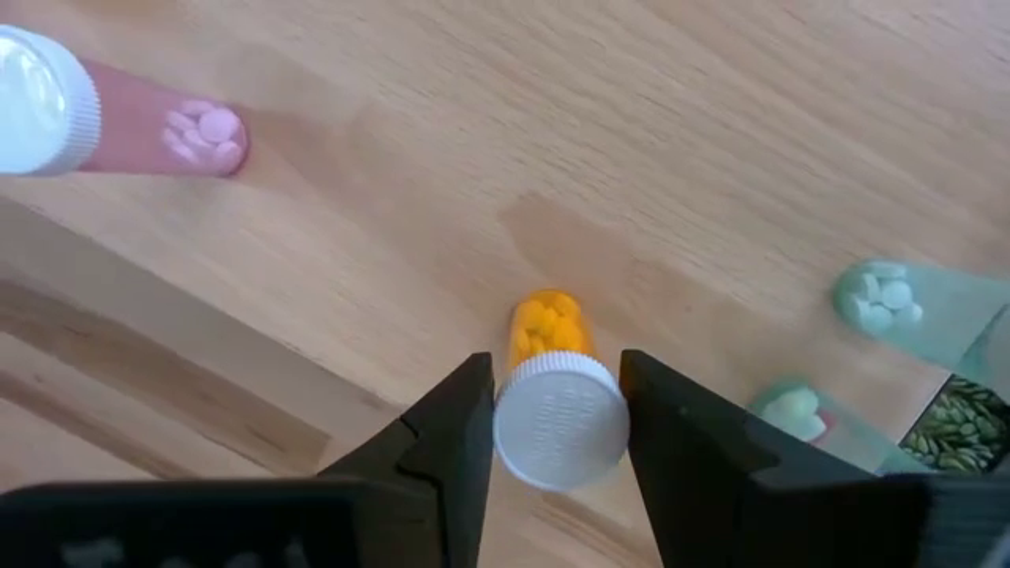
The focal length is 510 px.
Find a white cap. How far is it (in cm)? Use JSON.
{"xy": [51, 108], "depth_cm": 9.2}
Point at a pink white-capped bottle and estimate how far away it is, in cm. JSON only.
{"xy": [92, 119], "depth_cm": 9.7}
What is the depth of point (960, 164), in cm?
14.4
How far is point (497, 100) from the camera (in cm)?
14.8
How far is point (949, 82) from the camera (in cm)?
14.1
